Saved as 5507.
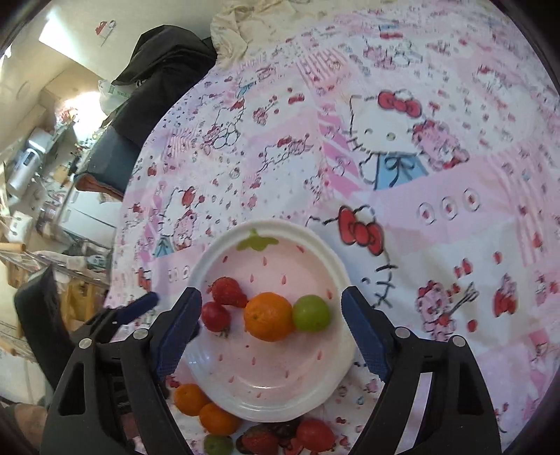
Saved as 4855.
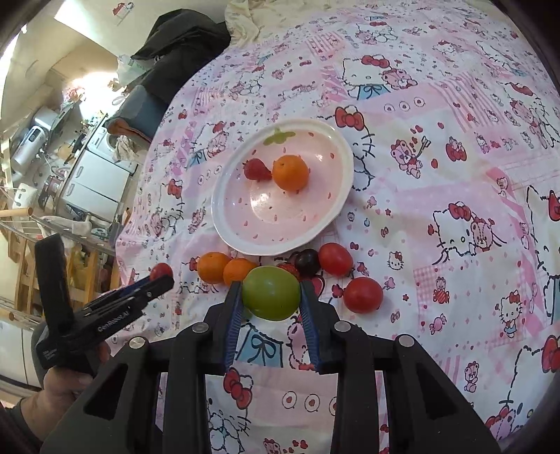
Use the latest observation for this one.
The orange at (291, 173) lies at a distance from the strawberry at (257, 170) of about 6.5 centimetres.
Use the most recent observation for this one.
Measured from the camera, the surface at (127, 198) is 216.8 centimetres away.
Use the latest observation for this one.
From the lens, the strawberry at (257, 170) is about 28.8 centimetres away.
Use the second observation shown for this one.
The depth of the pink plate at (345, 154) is 22.4 centimetres.
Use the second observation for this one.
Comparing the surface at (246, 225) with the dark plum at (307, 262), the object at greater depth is the surface at (246, 225).
